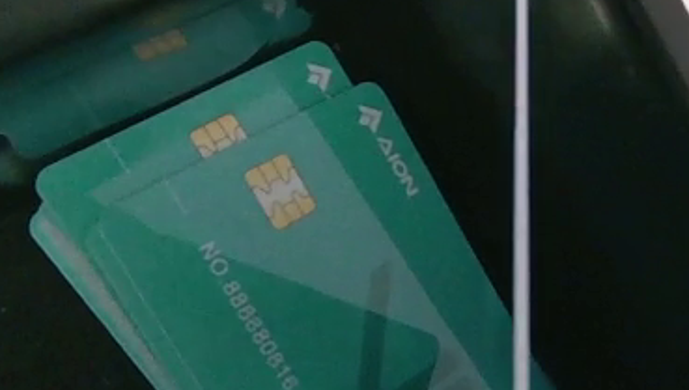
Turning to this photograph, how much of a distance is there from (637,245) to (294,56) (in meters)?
0.068

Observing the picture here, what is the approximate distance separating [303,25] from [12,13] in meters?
0.072

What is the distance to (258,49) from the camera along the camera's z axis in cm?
14.1

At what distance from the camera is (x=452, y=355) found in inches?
5.74

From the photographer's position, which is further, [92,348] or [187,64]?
[92,348]

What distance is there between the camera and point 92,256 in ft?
0.426

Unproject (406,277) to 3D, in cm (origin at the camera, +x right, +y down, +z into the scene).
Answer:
(1.1, 1.5, 14.6)

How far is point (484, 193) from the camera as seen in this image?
14.9cm

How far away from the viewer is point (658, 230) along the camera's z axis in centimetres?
12.6

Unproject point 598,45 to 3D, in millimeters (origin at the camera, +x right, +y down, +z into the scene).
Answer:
(38, -23, 116)

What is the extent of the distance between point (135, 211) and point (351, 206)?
35mm

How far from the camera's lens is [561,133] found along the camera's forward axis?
0.130 m

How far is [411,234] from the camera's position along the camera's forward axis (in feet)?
0.483

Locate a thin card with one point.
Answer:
(520, 228)

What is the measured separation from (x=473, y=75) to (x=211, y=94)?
1.72 inches

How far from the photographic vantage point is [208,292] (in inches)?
5.29
